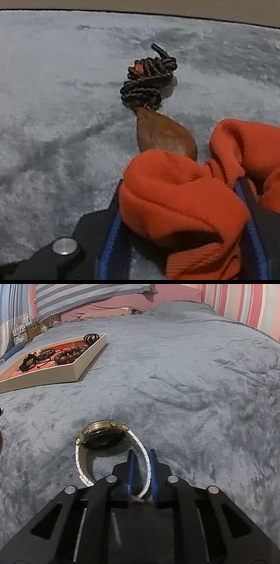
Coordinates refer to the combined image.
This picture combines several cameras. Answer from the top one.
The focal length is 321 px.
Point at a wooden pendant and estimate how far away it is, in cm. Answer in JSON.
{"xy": [164, 133], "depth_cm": 14.7}
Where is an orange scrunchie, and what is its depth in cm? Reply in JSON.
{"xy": [232, 203], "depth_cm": 9.2}
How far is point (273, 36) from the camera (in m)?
0.242
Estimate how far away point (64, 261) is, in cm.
6.9
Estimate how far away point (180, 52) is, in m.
0.205
